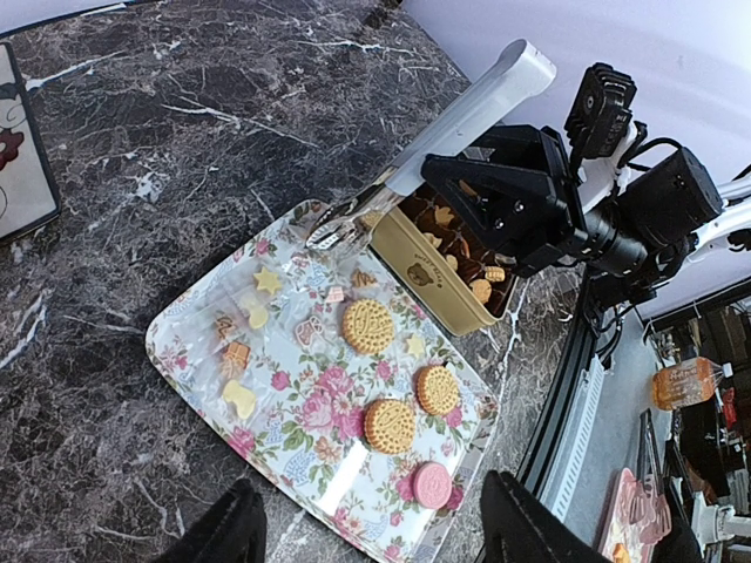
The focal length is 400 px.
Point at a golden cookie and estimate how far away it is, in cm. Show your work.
Position in the image: (369, 323)
Edge pixels: (368, 299), (368, 353)
Apparent size = 353 - 299 = 54 px
True size ~ 4.8 cm
Distance from the camera = focal length * true size / apparent size = 400 * 4.8 / 54 = 35.6 cm
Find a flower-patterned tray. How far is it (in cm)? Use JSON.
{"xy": [300, 436], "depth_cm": 28.4}
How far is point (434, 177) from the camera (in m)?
0.24
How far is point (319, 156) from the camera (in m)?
0.41
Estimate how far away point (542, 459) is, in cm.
43.7
